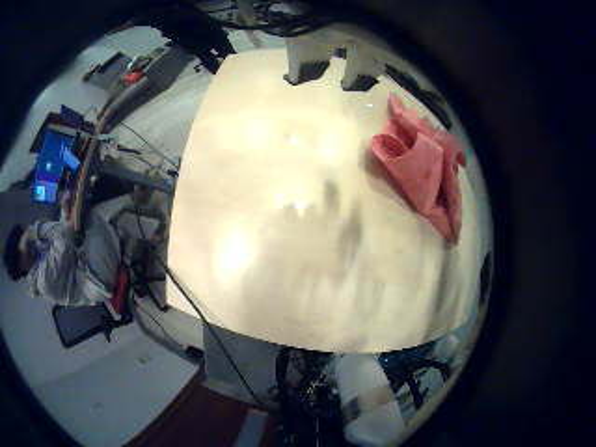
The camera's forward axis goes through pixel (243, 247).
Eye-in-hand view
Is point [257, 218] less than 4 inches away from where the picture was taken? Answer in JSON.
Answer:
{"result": false}
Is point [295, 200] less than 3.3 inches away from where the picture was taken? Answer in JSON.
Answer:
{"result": false}
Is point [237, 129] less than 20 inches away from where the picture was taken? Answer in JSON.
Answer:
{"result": true}
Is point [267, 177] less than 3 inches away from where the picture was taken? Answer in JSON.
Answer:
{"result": false}
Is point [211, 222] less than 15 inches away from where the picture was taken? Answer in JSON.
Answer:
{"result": true}
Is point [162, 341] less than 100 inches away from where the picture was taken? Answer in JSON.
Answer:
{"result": true}
